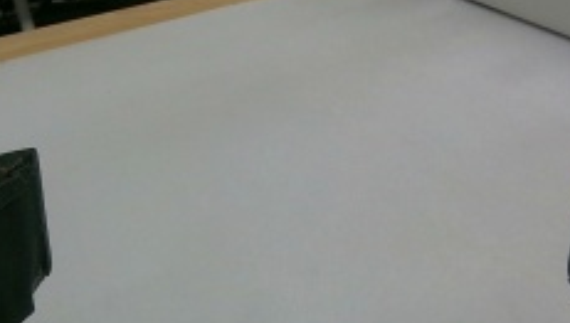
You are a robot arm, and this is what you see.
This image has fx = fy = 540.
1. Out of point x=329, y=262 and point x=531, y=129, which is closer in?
point x=329, y=262
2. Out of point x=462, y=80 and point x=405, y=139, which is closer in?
point x=405, y=139
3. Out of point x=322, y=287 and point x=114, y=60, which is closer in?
point x=322, y=287
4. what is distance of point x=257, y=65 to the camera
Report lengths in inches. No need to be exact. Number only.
15
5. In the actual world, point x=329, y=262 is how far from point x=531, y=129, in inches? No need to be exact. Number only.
6
